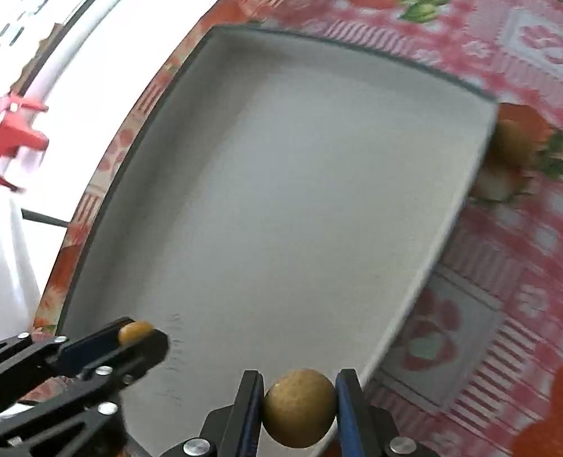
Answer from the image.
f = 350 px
From the camera, how far is the spot at (279, 157)? Tell me briefly. Roughly 8.9 in from the viewpoint.
distance from the spot at (117, 20) to the spot at (160, 48)? Tell me briefly. My estimate is 25.4 in.
Calculate the distance from the spot at (32, 358) to the spot at (279, 157). Tell me briefly. They're about 7.4 in apart.
Let me know the depth of the spot at (117, 20). Tell me briefly. The camera is 60.5 in from the spot at (117, 20).
camera to the spot at (32, 358) distance pls
Tell me briefly. 5.1 in, roughly.
